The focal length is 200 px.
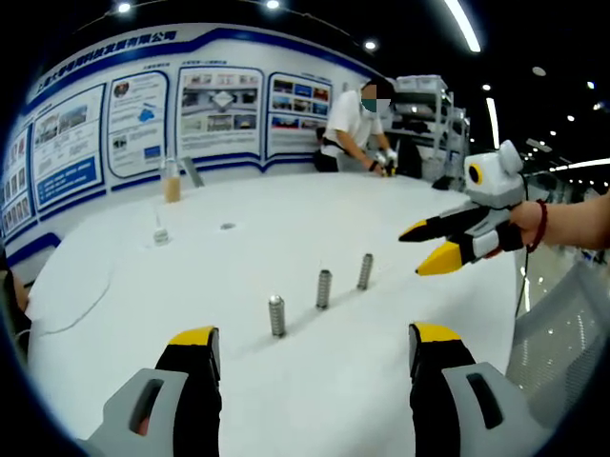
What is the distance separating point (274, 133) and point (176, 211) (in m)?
1.931

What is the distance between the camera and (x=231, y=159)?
198.9 centimetres

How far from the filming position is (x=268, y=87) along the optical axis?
1.831m

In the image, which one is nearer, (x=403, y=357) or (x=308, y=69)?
(x=403, y=357)

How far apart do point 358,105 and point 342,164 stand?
1.661 feet

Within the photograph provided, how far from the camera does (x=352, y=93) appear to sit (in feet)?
4.105

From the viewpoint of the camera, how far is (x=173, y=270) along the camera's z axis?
29.6 centimetres

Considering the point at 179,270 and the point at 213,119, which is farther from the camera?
the point at 213,119

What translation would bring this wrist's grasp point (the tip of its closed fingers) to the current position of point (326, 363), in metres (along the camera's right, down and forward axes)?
(0.013, 0.076, 0.063)

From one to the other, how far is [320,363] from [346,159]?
5.027ft

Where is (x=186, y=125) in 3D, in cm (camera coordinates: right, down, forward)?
(-122.9, -107.6, 151.9)

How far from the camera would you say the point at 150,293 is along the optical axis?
23.4 cm

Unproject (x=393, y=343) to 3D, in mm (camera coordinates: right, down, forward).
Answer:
(97, 129, 197)

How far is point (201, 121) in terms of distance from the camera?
1599 millimetres

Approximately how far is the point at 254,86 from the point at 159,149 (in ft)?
3.959

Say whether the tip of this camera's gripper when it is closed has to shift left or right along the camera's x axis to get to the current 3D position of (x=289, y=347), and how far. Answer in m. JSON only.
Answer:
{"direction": "left", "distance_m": 0.026}

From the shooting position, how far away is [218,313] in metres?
0.228

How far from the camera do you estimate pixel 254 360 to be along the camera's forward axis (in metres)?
0.175

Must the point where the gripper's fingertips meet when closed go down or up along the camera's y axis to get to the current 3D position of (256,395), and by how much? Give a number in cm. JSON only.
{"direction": "down", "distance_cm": 9.2}

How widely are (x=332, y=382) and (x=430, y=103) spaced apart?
9.758 ft

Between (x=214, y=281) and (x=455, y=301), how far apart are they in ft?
1.267

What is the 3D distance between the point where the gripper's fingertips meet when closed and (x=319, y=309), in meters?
0.142

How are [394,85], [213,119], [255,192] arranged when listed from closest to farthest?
[255,192] → [213,119] → [394,85]

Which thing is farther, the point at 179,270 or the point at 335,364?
the point at 179,270

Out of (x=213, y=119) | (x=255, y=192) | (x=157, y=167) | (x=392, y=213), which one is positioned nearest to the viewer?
(x=392, y=213)

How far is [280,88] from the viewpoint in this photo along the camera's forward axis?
6.289ft

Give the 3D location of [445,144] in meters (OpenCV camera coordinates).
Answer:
(1.994, -1.315, 2.276)
